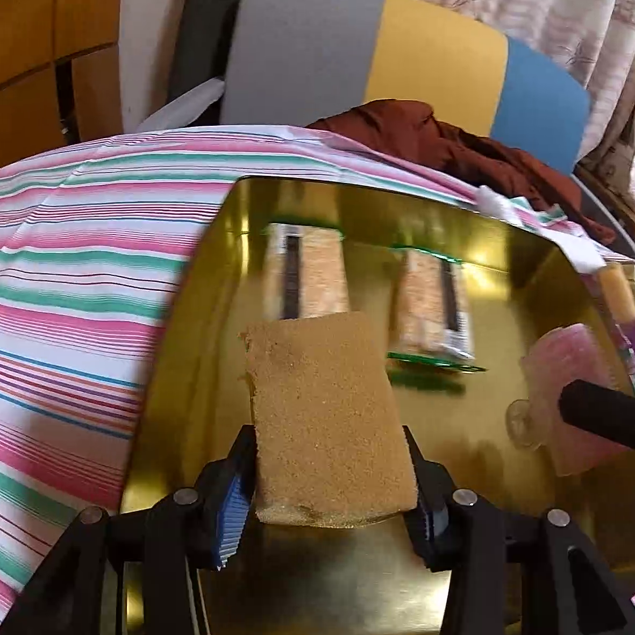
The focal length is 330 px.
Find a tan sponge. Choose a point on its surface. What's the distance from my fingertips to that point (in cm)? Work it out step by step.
Where the fingertips would meet: pixel (323, 431), depth ≈ 13.1 cm
Tan sponge: pixel (326, 416), depth ≈ 9.4 cm
Forward = object depth - fingertip depth = 9.4 - 13.1 = -3.7 cm
Right of the fingertips ≈ 0.1 cm
Down from the fingertips ≈ -1.4 cm
Straight-line distance = √(forward² + right² + down²) = √((-3.7)² + 0.1² + (-1.4)²) = 4.0 cm
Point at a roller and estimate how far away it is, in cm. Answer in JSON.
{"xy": [562, 356], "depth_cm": 11.8}
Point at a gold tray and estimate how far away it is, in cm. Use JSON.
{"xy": [520, 249], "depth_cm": 24.3}
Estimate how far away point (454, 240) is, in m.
0.245
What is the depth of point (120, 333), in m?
0.178
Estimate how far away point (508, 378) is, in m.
0.204
